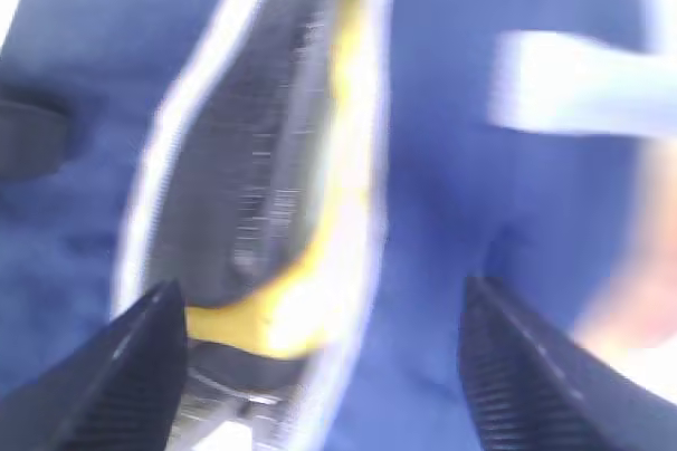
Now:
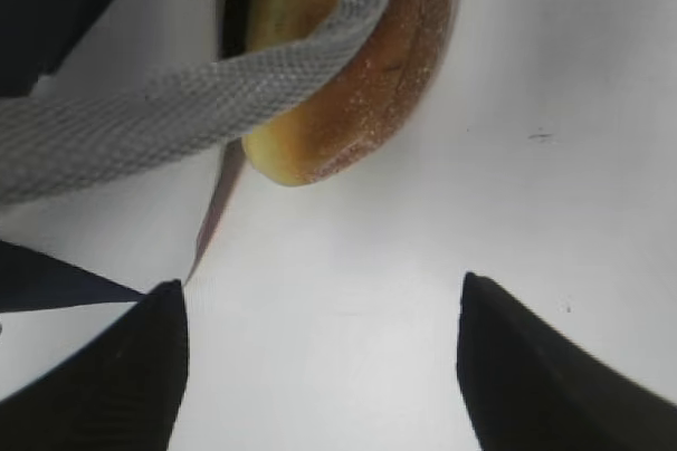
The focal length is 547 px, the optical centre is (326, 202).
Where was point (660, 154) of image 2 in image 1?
out of view
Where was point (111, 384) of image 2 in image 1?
on the gripper
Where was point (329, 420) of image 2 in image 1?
out of view
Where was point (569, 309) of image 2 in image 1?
out of view
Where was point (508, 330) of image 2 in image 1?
on the gripper
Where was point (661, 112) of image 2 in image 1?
out of view
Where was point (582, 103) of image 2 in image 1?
out of view
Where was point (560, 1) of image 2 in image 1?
out of view
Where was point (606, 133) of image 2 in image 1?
out of view
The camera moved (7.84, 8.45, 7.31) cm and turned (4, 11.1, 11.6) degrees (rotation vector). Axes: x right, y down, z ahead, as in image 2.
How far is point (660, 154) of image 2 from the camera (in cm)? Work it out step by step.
In image 1: out of view, so can't triangulate
Depth by eye ≈ 19.0 cm
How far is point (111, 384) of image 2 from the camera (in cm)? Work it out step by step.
In image 1: it moves with the camera, so can't triangulate
Depth by eye ≈ 8.1 cm
